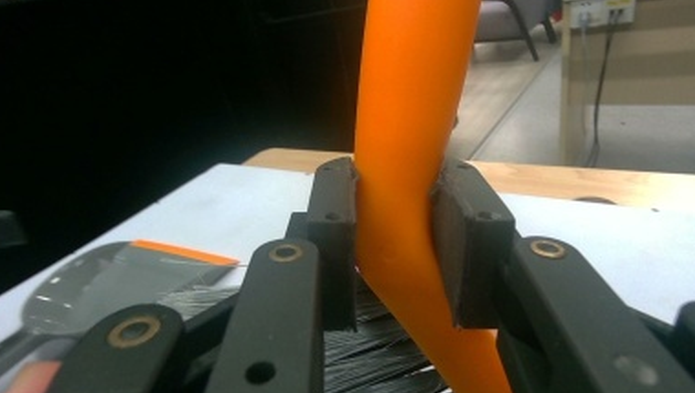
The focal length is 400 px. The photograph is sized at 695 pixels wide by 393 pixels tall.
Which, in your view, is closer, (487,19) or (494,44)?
(487,19)

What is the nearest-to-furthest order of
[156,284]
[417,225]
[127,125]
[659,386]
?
[659,386] < [417,225] < [156,284] < [127,125]

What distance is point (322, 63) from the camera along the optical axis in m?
1.428

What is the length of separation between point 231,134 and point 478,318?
58.63 inches

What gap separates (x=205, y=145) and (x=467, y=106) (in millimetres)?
1778

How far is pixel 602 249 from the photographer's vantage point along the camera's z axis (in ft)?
1.017

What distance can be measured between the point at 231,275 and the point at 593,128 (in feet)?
4.612

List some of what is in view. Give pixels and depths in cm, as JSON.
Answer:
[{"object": "grey dustpan", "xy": [86, 286], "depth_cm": 43.2}]

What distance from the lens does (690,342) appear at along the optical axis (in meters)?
0.054

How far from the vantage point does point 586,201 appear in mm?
395

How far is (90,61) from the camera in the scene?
1.041 metres

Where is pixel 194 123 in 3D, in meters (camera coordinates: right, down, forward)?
(-0.503, -0.242, 1.331)

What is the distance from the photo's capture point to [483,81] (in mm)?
2972

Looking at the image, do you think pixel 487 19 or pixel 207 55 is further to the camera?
pixel 487 19

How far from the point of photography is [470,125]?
89.91 inches

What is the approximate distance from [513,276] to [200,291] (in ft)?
1.157

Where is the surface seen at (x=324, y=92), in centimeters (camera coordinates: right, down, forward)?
(-8.3, -38.6, 147.7)

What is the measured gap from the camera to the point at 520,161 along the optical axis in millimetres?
1790
